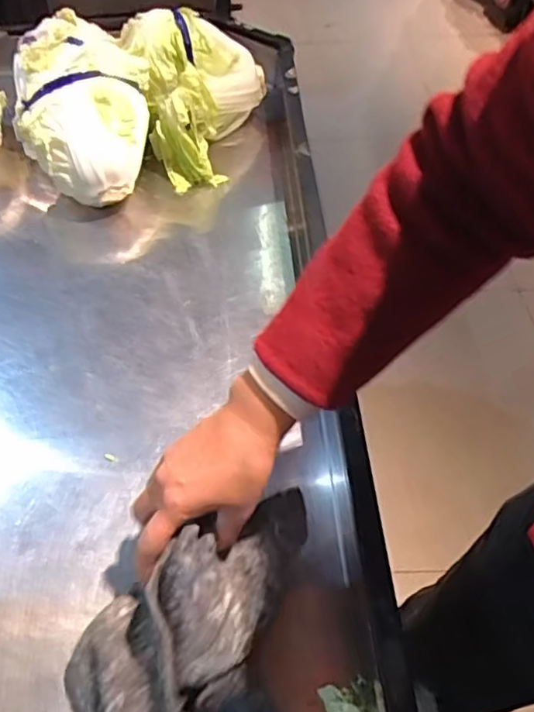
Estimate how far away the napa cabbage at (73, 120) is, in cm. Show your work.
Opposite edges: (80, 17), (82, 205)
Real size ≈ 25.9 cm
Size in pixels = sqrt((82 - 80)^2 + (205 - 17)^2) = 188 px
Focal length ≈ 600 px
Distance = focal length * real size / size in pixels = 600 * 25.9 / 188 = 82.7 cm
